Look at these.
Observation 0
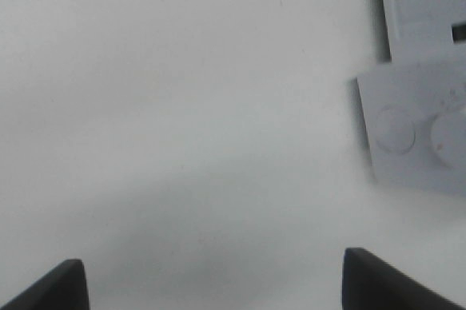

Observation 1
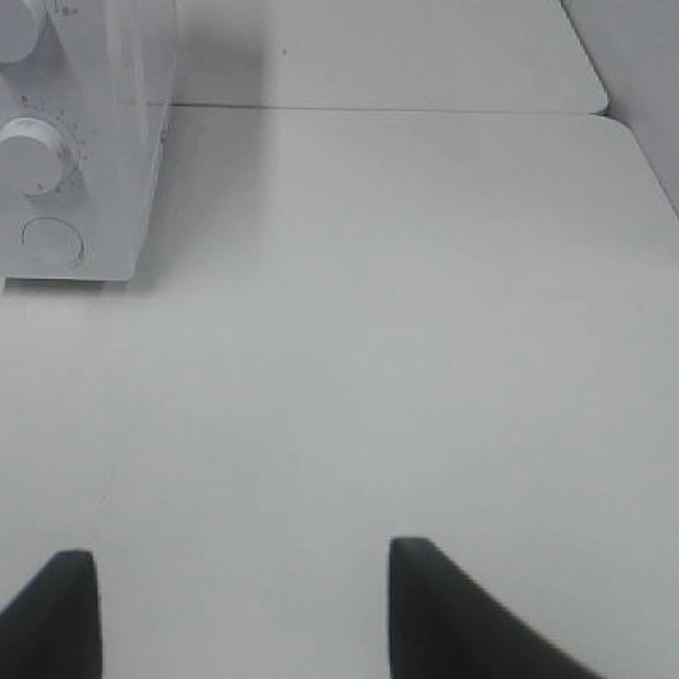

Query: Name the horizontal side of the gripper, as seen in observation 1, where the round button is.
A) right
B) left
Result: B
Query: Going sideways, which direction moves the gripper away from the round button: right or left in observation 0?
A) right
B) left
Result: B
